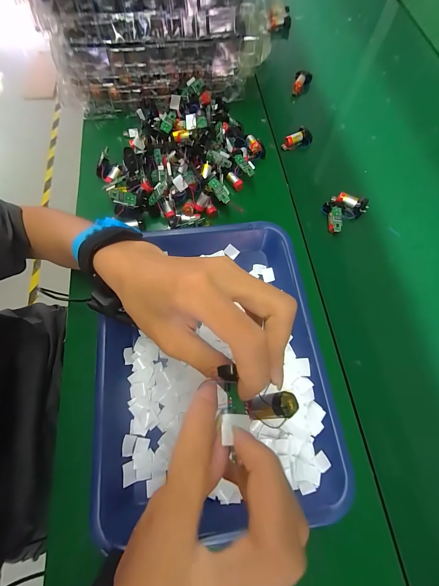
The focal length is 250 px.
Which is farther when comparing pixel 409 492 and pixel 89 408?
pixel 89 408

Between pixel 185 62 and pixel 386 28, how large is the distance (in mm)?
600

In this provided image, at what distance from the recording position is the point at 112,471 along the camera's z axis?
0.255 m

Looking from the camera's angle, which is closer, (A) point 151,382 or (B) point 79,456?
(A) point 151,382

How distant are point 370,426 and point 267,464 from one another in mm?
351

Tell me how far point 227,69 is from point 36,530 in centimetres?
71.0

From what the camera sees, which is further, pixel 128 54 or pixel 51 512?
pixel 128 54

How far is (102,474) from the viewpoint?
0.823ft

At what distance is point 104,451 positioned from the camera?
0.853 ft

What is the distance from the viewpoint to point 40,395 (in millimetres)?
351

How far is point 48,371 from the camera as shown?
376mm

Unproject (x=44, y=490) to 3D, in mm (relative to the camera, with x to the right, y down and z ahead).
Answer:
(-224, 253, 319)

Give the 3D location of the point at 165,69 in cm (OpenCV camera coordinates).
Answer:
(-8.4, -35.1, 39.3)

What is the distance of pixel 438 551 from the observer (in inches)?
9.84

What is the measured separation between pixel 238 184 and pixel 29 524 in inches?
20.81

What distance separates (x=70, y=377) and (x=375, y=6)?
43.17 inches

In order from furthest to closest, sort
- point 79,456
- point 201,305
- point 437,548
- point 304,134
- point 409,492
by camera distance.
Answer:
point 304,134
point 79,456
point 409,492
point 437,548
point 201,305

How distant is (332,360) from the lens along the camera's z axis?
437 mm

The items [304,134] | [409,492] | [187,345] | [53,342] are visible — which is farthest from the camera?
[304,134]

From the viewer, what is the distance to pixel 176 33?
14.57 inches

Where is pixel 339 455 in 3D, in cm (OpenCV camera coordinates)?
(12.1, 16.4, 25.1)

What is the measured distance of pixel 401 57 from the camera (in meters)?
0.522

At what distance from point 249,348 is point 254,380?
0.019 metres
